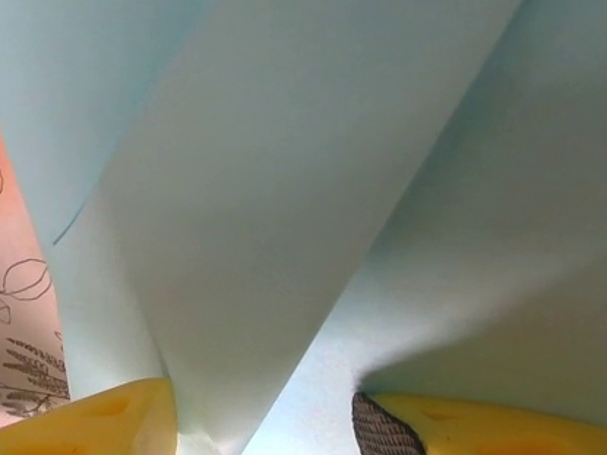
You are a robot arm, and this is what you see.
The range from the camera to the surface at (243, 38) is 0.061 meters.
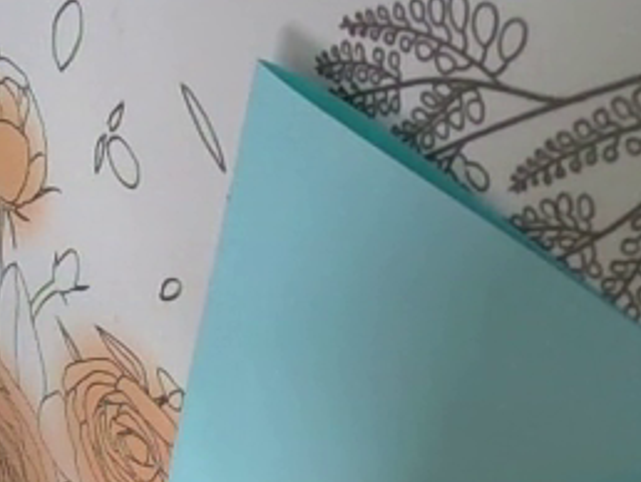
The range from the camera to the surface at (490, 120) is 0.065 meters.
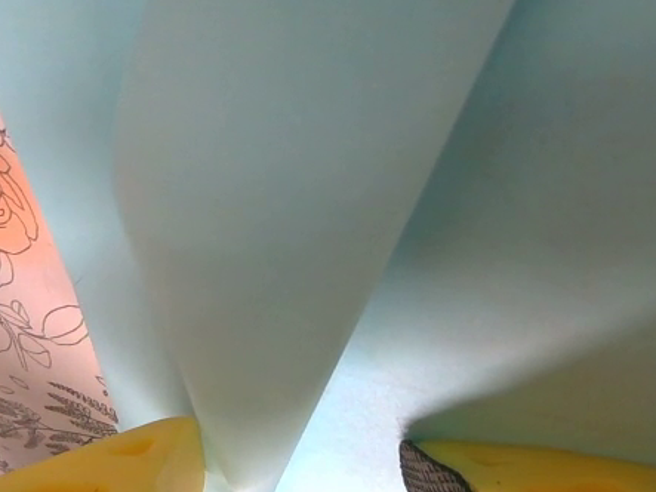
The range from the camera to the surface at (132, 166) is 0.078 meters.
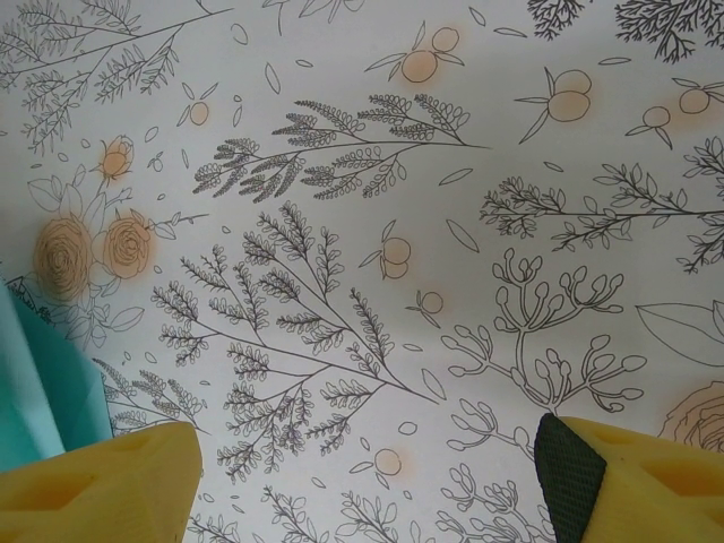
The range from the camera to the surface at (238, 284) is 0.167 meters.
